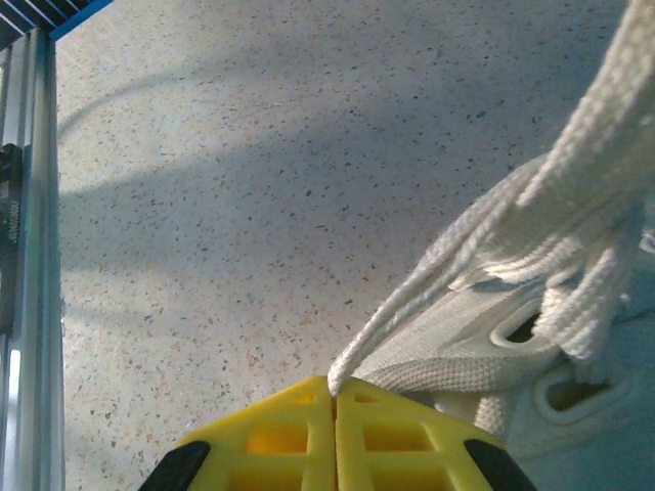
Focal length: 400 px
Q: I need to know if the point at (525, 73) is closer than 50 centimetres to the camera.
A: Yep.
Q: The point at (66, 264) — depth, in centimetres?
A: 29.3 centimetres from the camera.
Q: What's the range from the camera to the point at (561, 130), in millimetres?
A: It's about 198 millimetres away.
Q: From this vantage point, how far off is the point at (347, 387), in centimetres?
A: About 8.3 centimetres.
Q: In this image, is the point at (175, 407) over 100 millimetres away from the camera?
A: Yep.
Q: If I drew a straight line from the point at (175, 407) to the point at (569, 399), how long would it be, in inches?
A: About 7.5 inches, straight-line.
